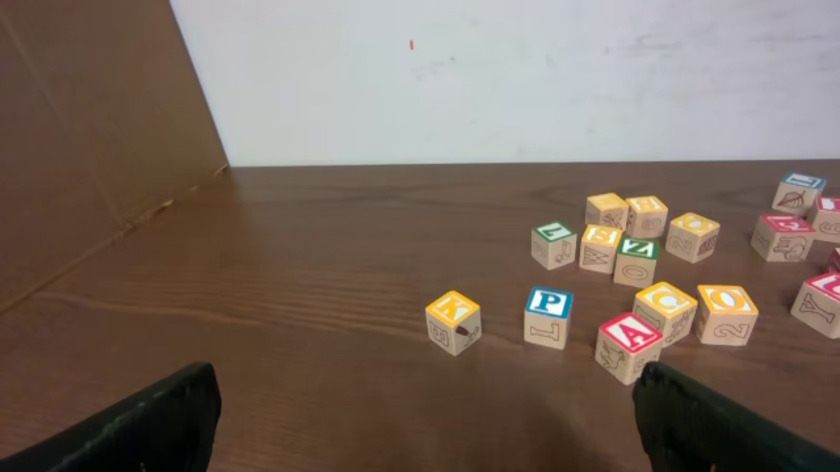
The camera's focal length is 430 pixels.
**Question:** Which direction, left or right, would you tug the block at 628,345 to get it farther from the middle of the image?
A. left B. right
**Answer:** B

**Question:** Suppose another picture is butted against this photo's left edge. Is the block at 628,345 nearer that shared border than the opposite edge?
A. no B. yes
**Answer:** A

